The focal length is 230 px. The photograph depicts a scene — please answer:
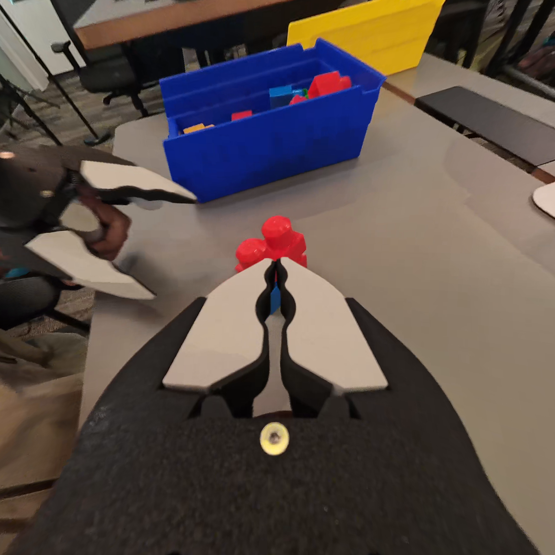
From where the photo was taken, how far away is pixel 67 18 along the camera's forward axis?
5.046 ft

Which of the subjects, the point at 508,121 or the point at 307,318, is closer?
the point at 307,318

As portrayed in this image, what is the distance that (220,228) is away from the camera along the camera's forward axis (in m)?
0.325

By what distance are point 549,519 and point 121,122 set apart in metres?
3.346

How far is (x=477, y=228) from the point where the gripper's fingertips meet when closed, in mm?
273

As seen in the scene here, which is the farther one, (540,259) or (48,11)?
(48,11)

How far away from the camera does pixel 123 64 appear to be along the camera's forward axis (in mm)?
1618

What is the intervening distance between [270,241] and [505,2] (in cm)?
457.2

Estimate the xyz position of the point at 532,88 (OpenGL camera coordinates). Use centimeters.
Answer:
(194.2, 144.0, -177.5)

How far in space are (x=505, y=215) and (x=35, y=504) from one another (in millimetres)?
567

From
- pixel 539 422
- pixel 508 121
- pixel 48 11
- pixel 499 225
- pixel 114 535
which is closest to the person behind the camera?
pixel 114 535

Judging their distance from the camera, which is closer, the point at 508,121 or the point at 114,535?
the point at 114,535

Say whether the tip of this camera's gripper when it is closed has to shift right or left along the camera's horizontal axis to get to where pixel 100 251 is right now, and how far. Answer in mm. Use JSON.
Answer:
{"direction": "left", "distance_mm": 188}

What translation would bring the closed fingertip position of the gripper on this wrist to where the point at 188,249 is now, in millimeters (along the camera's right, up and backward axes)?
(-118, 28, -167)

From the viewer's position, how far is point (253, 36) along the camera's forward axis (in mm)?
548

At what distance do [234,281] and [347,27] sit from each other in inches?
22.37

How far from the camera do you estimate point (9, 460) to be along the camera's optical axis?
21.2cm

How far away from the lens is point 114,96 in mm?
1749

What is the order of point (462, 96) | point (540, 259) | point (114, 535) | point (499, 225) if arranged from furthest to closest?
1. point (462, 96)
2. point (499, 225)
3. point (540, 259)
4. point (114, 535)

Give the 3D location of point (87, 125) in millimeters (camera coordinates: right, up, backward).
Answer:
(-1737, 1393, -2131)

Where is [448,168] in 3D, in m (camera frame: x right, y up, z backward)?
(0.246, 0.158, -0.335)

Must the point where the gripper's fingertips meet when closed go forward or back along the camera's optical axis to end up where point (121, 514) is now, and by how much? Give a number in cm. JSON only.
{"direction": "back", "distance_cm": 10.4}

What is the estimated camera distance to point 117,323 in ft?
0.857

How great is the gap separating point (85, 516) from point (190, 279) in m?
0.257

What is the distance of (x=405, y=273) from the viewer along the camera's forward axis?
25.3 centimetres

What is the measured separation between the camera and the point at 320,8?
1.798 feet

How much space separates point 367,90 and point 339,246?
0.740 ft
